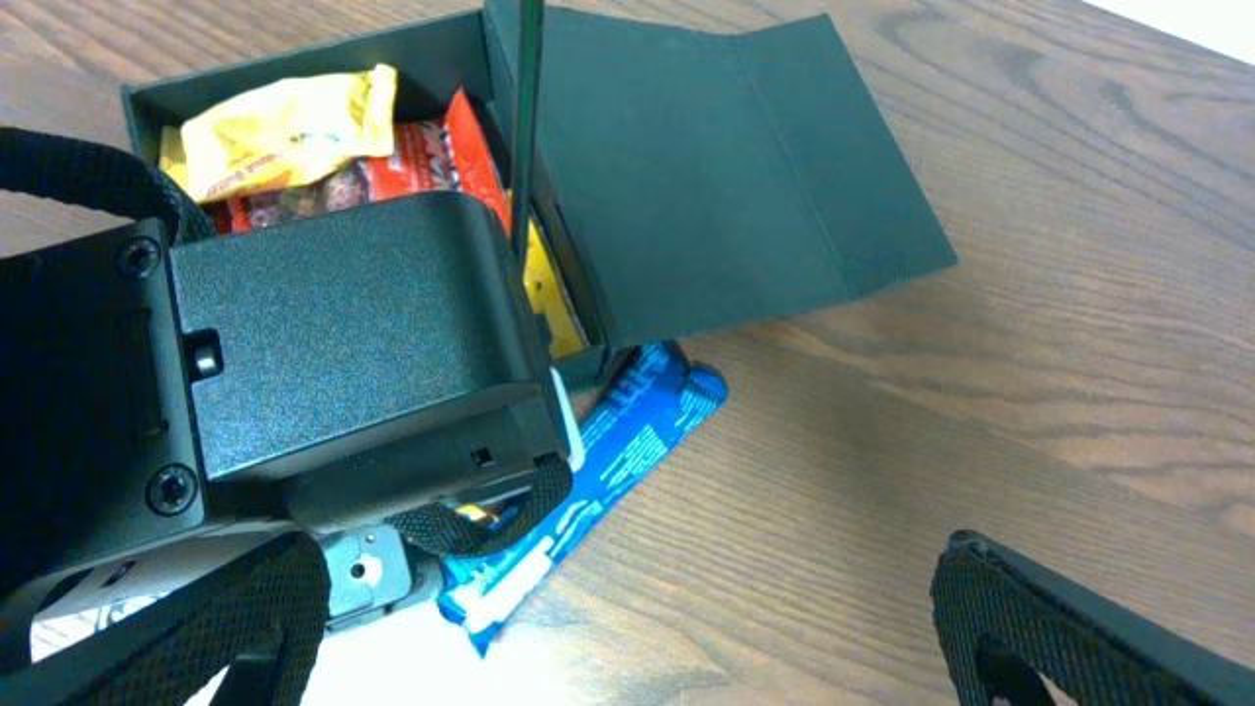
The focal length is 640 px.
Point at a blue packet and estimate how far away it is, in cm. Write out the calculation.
Position in the image: (663, 395)
Endpoints: (449, 621), (689, 367)
Size in pixels = √((689 - 449)² + (621 - 367)²) = 349 px
Physical size ≈ 17.0 cm
Depth = focal length · physical size / size in pixels = 640 · 17.0 / 349 = 31.2 cm
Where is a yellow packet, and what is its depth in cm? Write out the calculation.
Position in the image: (281, 136)
Endpoints: (162, 156), (391, 114)
Size in pixels = √((391 - 162)² + (156 - 114)²) = 233 px
Physical size ≈ 11.5 cm
Depth = focal length · physical size / size in pixels = 640 · 11.5 / 233 = 31.6 cm
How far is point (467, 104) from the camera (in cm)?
35.3
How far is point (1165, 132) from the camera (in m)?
0.447
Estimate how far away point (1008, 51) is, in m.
0.455
